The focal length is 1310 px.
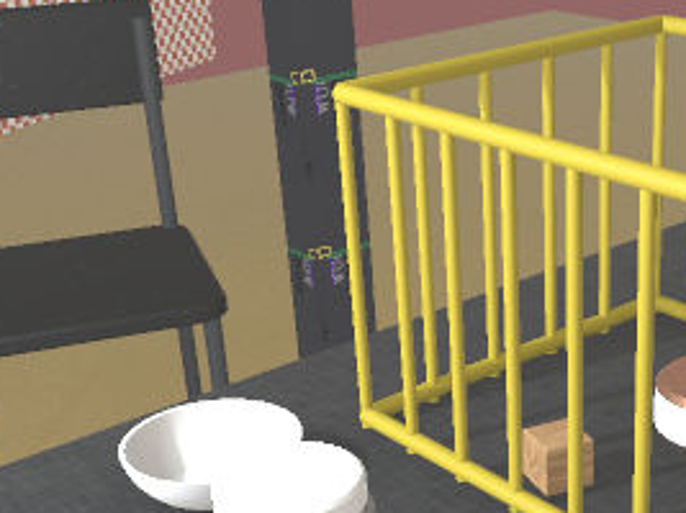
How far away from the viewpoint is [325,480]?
0.58m

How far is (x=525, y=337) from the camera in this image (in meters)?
0.95

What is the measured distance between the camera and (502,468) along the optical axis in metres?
0.77

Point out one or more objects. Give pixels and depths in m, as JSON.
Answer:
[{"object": "bowl", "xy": [199, 447], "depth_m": 0.803}, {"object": "cube", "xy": [553, 457], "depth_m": 0.724}]

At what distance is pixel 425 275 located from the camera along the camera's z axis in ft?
2.72

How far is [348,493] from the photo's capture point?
1.853 ft
